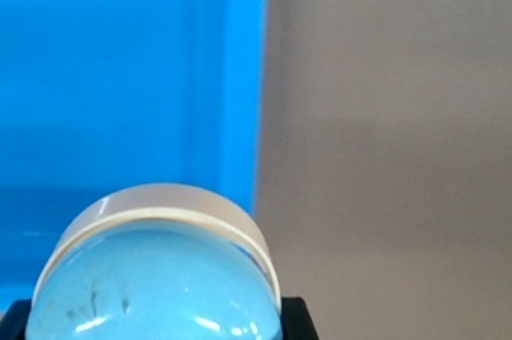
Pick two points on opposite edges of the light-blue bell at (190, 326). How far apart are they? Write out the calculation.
True size ≈ 5.5 cm
Endpoints: (26, 326), (280, 326)
Apparent size = 280 − 26 = 254 px
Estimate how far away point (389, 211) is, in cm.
28.3
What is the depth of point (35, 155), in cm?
26.8
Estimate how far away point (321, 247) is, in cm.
28.8
